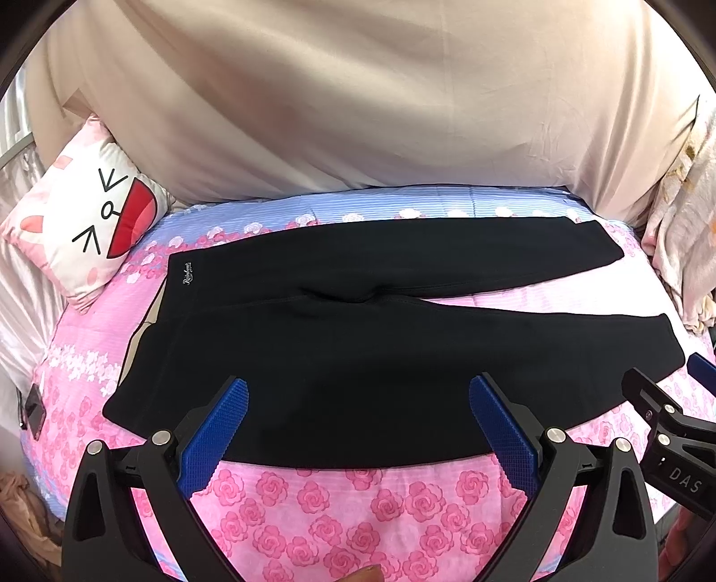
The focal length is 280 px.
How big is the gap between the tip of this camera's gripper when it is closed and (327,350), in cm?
17.8

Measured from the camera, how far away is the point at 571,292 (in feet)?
1.142

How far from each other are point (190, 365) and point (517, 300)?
1.467 ft

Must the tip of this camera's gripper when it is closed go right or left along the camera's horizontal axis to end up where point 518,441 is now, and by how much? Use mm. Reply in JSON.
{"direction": "right", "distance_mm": 50}

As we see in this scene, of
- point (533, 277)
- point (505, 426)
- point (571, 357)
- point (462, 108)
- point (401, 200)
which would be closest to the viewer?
point (505, 426)

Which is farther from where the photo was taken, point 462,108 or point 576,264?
point 576,264

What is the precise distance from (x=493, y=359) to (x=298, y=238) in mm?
334

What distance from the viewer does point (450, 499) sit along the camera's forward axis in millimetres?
201

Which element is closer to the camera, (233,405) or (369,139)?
(233,405)

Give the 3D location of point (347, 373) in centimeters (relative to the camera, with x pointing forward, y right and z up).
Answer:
(28.6, -1.2, -7.7)

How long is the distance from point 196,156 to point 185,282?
260mm

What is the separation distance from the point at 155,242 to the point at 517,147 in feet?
2.557

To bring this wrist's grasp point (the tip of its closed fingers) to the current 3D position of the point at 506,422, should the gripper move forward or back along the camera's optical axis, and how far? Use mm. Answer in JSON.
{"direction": "back", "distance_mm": 53}

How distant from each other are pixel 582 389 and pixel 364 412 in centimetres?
26.9

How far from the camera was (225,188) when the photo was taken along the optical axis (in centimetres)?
51.1

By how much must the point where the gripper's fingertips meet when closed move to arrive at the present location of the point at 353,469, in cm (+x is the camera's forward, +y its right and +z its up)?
(9.9, -0.5, -12.6)

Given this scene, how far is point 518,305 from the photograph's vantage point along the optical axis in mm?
341

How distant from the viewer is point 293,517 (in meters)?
0.197

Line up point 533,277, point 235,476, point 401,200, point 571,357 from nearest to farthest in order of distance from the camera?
point 235,476 → point 571,357 → point 533,277 → point 401,200

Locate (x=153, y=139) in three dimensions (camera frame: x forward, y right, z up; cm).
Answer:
(37.2, -41.9, 32.9)

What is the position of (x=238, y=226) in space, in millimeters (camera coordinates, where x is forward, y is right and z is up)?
(507, -244, 151)

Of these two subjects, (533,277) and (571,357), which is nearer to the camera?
(571,357)

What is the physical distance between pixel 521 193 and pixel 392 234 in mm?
344

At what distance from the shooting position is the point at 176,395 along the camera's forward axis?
0.269 metres

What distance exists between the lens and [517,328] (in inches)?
12.08

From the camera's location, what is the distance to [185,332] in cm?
32.8

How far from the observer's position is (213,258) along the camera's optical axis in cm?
42.1
